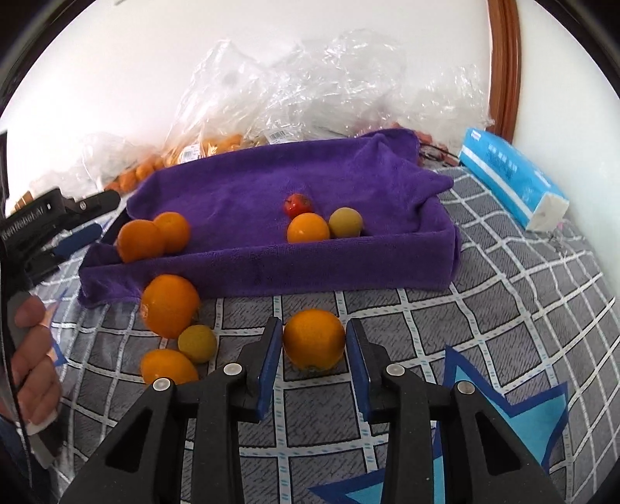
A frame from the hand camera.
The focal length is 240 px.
closer to viewer the small red fruit at (297, 204) vs the checked grey cloth at (504, 310): the checked grey cloth
camera depth of the small yellow-green fruit at (197, 343): 0.122 m
direct distance the small red fruit at (297, 204)–the spot at (340, 254): 0.078 m
dist the blue tissue pack at (512, 178) to the yellowish fruit at (346, 222): 0.210 m
the small yellow-green fruit at (197, 343) → the checked grey cloth at (504, 310) length: 0.200 m
distance the orange at (314, 339) to the purple towel at (248, 268): 0.067 m
